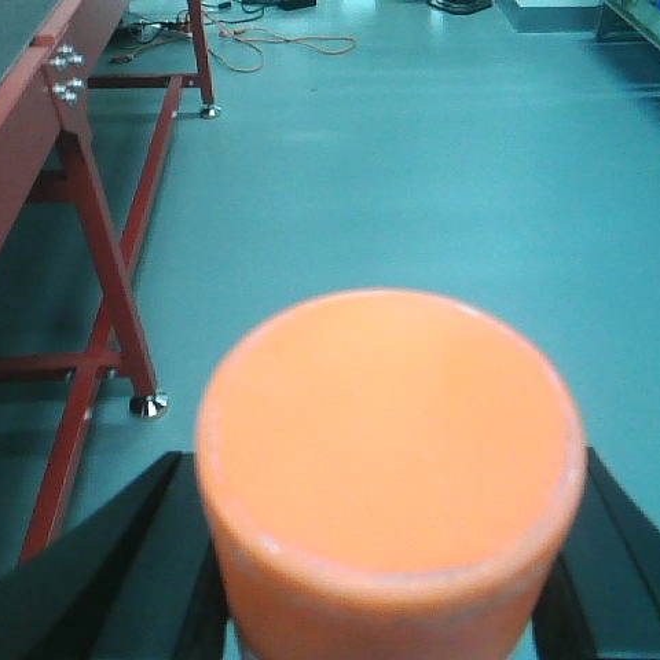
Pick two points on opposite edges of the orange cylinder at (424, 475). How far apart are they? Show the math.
Real span: about 4.7 cm
Opposite edges: (198, 475), (583, 475)
Span in pixels = 583 - 198 = 385 px
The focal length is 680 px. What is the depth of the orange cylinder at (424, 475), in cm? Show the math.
Distance = focal length * real span / span in pixels = 680 * 4.7 / 385 = 8.3 cm
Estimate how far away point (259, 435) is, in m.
0.088
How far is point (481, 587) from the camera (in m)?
0.074
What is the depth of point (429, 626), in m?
0.074
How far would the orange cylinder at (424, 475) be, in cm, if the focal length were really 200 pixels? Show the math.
Distance = focal length * real span / span in pixels = 200 * 4.7 / 385 = 2.4 cm
